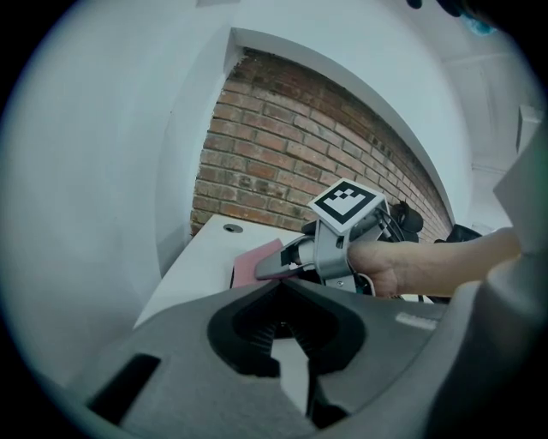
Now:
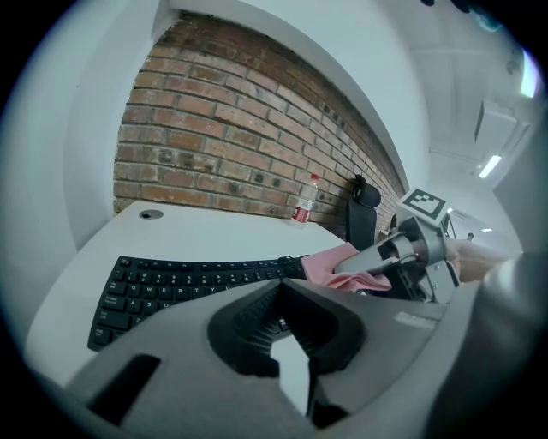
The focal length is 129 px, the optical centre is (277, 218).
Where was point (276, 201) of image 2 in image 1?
hidden
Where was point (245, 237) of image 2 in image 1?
hidden
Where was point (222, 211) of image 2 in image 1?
[285, 229]
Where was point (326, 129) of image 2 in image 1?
[375, 160]
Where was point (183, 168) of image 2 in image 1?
[259, 192]
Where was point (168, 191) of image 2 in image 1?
[244, 210]
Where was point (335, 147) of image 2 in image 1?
[382, 176]
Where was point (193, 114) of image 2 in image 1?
[268, 148]
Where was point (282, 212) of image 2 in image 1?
hidden
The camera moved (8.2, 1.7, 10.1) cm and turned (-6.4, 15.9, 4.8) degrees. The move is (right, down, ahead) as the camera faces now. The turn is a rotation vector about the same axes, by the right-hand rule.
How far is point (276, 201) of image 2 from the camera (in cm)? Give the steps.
In image 1: hidden, so can't triangulate
Depth ~ 55.3 cm
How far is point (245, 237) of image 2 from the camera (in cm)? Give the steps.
In image 1: hidden, so can't triangulate
Depth ~ 33.6 cm
